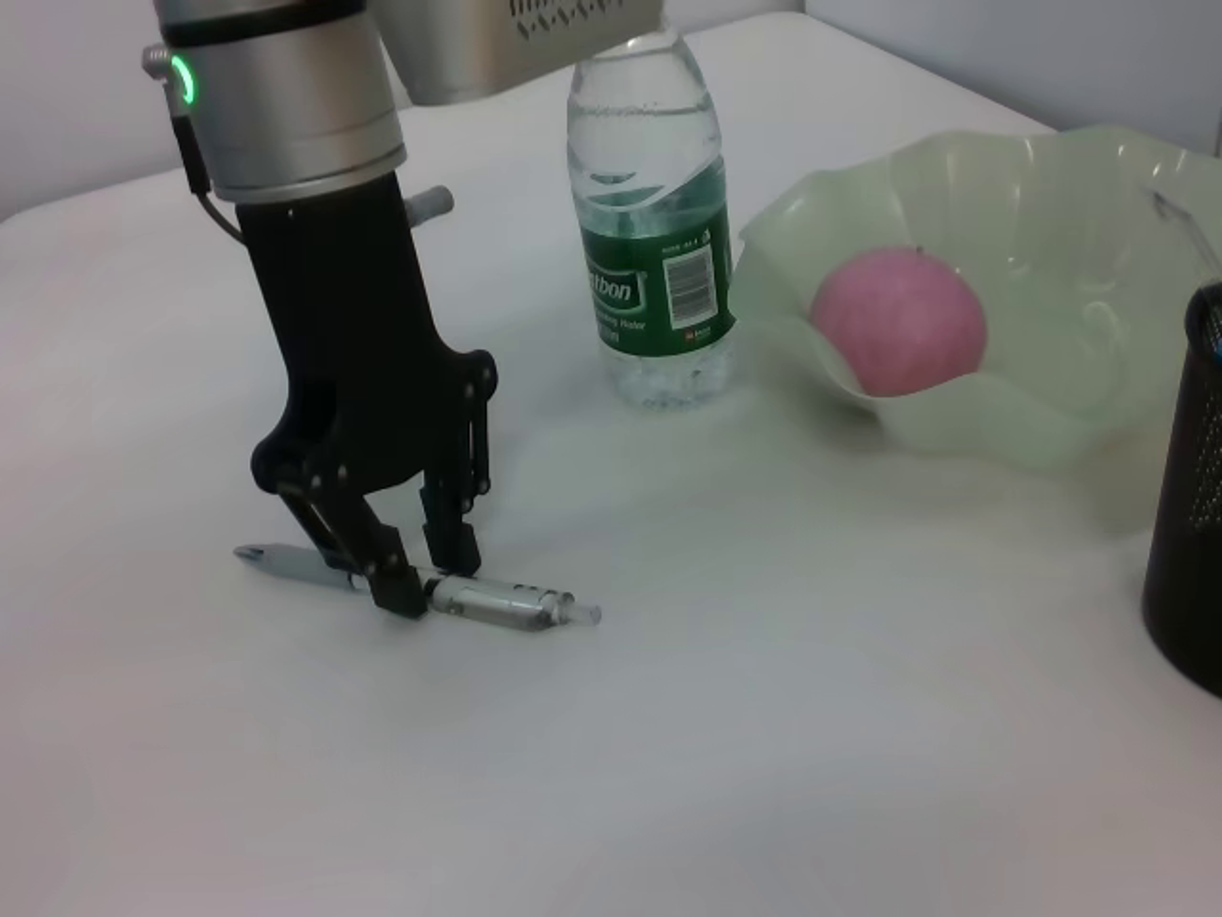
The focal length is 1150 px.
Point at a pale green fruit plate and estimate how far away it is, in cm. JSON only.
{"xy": [1083, 281], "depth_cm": 50.4}
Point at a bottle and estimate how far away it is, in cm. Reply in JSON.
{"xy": [646, 167], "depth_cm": 42.5}
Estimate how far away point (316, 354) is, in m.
0.334
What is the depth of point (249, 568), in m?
0.441
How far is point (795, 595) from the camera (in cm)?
38.8
